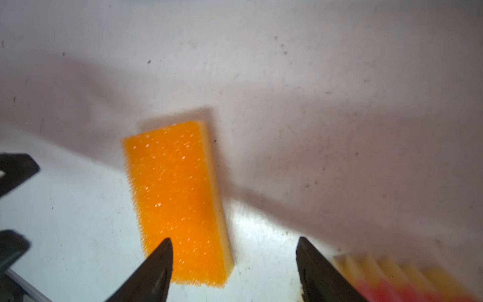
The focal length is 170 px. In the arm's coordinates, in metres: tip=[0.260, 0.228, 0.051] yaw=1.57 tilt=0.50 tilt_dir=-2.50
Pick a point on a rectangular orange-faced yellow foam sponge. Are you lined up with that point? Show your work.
Rectangular orange-faced yellow foam sponge: pixel (170, 167)
Where the gripper would land: (246, 214)
Offset right in the image ≈ -0.056 m
Offset up in the image ≈ 0.036 m
Image right, in the arm's axes = (cos(yaw), sin(yaw)) = (cos(1.57), sin(1.57)) = (0.001, 1.000)
Image up, in the arm's axes = (-sin(yaw), cos(yaw)) = (-1.000, 0.001)
Move = offset right × image right + offset up × image up = -0.056 × (0.001, 1.000) + 0.036 × (-1.000, 0.001) = (-0.036, -0.056) m
Target = tip + move = (0.260, 0.228) + (-0.036, -0.056) = (0.224, 0.172) m
Length of the move = √((-0.036)² + (-0.056)²) = 0.067 m
Lined up (within 0.02 m)? 0.067 ≥ 0.02, so no
